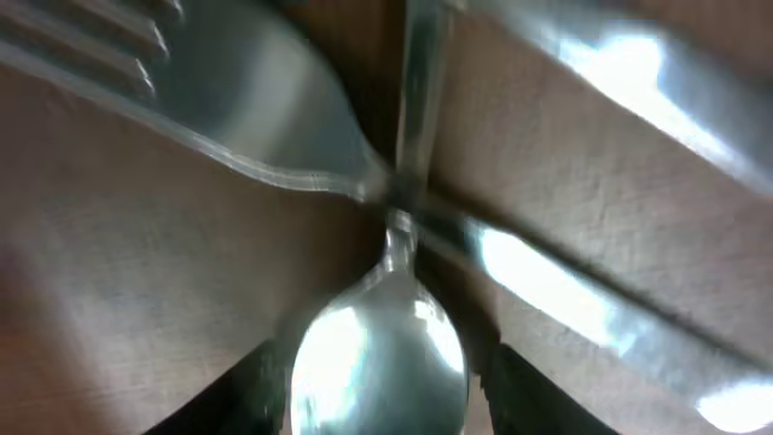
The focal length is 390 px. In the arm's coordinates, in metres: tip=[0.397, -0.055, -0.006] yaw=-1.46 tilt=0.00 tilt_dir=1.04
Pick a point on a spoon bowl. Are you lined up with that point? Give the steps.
Spoon bowl: pixel (381, 355)
Where the gripper would land: (382, 360)
Gap right in the image ≈ 0.000 m
Gap up in the image ≈ 0.008 m
Image right, in the arm's axes = (cos(yaw), sin(yaw)) = (cos(-1.46), sin(-1.46)) = (0.111, -0.994)
Image up, in the arm's axes = (-sin(yaw), cos(yaw)) = (0.994, 0.111)
Move = gap right × image right + gap up × image up = 0.000 × (0.111, -0.994) + 0.008 × (0.994, 0.111) = (0.008, 0.001) m
Target = tip + move = (0.397, -0.055) + (0.008, 0.001) = (0.405, -0.054) m
Distance to move = √(0.008² + 0.001²) = 0.008 m
Lined up (within 0.02 m)? 0.008 < 0.02, so yes
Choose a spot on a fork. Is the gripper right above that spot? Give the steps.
Fork: pixel (230, 98)
Where the gripper would land: (382, 360)
Gap right in the image ≈ -0.028 m
Gap up in the image ≈ 0.062 m
Image right, in the arm's axes = (cos(yaw), sin(yaw)) = (cos(-1.46), sin(-1.46)) = (0.111, -0.994)
Image up, in the arm's axes = (-sin(yaw), cos(yaw)) = (0.994, 0.111)
Move = gap right × image right + gap up × image up = -0.028 × (0.111, -0.994) + 0.062 × (0.994, 0.111) = (0.059, 0.035) m
Target = tip + move = (0.397, -0.055) + (0.059, 0.035) = (0.456, -0.020) m
Distance to move = √(0.059² + 0.035²) = 0.069 m
Lined up (within 0.02 m)? 0.069 ≥ 0.02, so no
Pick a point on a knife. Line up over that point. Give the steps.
Knife: pixel (643, 82)
Where the gripper would land: (382, 360)
Gap right in the image ≈ 0.045 m
Gap up in the image ≈ 0.064 m
Image right, in the arm's axes = (cos(yaw), sin(yaw)) = (cos(-1.46), sin(-1.46)) = (0.111, -0.994)
Image up, in the arm's axes = (-sin(yaw), cos(yaw)) = (0.994, 0.111)
Move = gap right × image right + gap up × image up = 0.045 × (0.111, -0.994) + 0.064 × (0.994, 0.111) = (0.069, -0.038) m
Target = tip + move = (0.397, -0.055) + (0.069, -0.038) = (0.466, -0.093) m
Distance to move = √(0.069² + (-0.038)²) = 0.079 m
Lined up to begin with (within 0.02 m)? 0.079 ≥ 0.02, so no
